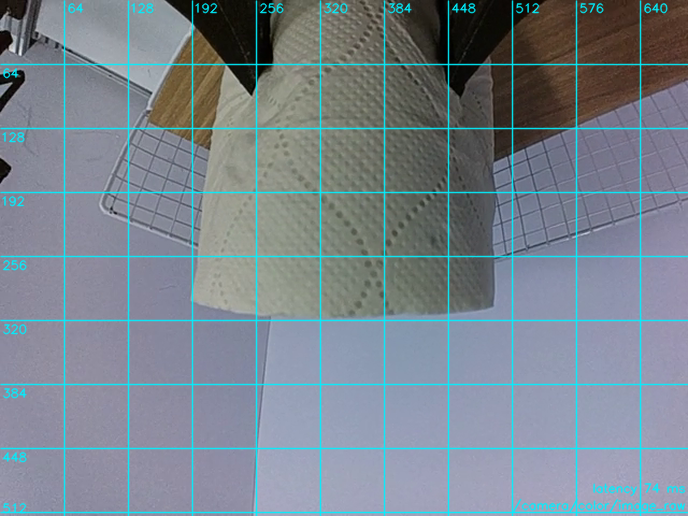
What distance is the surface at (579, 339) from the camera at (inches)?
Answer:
approximately 14.0 inches
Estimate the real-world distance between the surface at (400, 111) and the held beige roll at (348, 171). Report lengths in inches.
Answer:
approximately 0.7 inches
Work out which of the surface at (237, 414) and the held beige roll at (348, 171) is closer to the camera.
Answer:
the held beige roll at (348, 171)
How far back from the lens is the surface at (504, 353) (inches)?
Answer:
approximately 16.3 inches
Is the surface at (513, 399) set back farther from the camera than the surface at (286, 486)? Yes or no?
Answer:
no
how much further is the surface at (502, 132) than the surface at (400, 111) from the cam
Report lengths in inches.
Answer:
approximately 4.9 inches
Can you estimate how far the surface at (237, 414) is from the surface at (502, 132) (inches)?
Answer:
approximately 27.3 inches
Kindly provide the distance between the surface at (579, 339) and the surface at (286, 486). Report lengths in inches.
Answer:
approximately 21.7 inches
